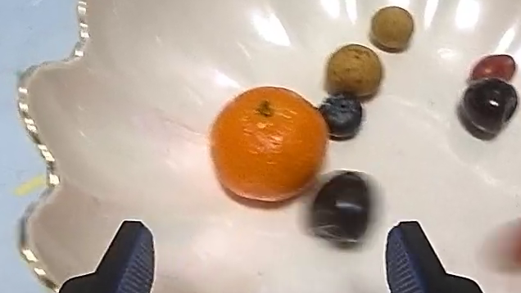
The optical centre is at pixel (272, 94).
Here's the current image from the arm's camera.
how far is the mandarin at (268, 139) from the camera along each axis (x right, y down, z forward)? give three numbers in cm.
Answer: (0.0, 1.4, 18.7)
